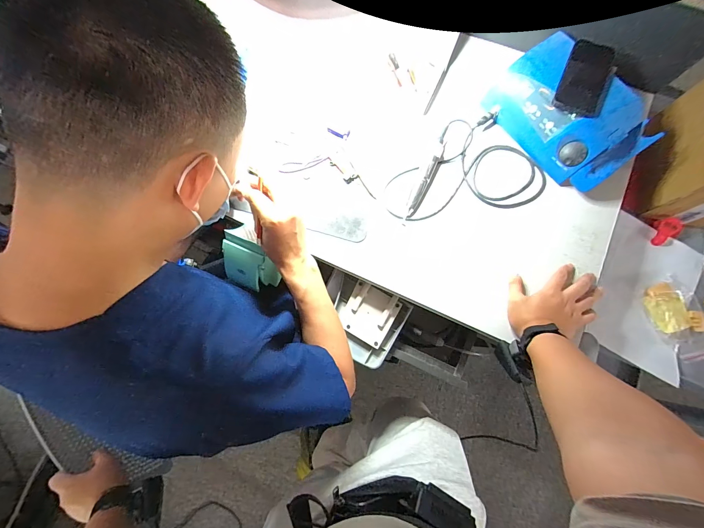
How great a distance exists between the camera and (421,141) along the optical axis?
59.6 cm

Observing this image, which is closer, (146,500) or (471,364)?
(146,500)

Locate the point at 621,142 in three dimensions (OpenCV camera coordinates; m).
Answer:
(0.492, -0.222, 0.553)

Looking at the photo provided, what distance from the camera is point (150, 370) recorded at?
0.870ft

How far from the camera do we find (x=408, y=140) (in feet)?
1.967

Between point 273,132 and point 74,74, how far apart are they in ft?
1.460

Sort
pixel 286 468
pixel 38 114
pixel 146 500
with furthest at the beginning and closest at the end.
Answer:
pixel 286 468 → pixel 146 500 → pixel 38 114

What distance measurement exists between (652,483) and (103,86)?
46.7 cm

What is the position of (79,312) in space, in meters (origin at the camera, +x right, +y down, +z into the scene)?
(-0.237, 0.042, 0.263)

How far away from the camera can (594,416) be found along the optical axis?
0.944 feet

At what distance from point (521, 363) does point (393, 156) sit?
0.425 metres

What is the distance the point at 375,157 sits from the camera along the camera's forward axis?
597 millimetres

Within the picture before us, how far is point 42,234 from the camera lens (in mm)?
250

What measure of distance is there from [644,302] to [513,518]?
114.2 cm

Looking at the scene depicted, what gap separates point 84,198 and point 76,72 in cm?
9.3

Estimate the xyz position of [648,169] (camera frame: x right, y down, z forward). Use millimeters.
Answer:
(667, -213, 682)

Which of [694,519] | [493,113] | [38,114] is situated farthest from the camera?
[493,113]

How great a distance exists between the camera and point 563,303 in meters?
0.495

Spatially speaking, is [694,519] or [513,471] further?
[513,471]

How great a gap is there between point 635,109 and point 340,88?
559 millimetres

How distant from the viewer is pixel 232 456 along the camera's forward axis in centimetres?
128.0

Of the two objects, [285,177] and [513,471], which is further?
[513,471]

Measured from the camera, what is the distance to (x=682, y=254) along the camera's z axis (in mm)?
702
